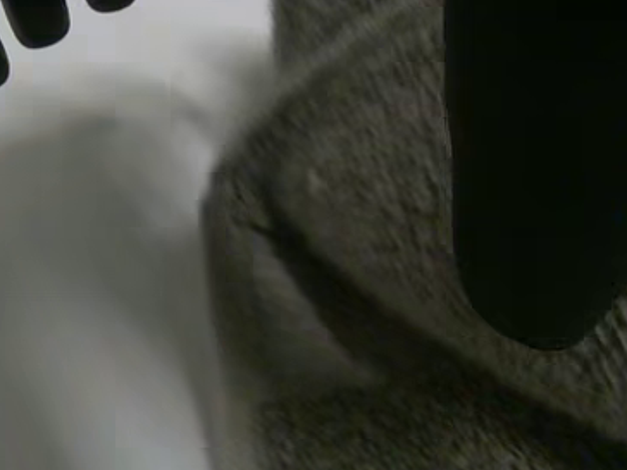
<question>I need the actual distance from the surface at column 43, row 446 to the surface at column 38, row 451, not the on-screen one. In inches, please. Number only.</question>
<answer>0.1</answer>
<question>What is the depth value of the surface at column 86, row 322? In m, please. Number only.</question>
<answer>0.299</answer>
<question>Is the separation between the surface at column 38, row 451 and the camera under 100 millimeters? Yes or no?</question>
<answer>No</answer>
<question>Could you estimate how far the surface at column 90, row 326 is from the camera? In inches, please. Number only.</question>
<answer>11.8</answer>
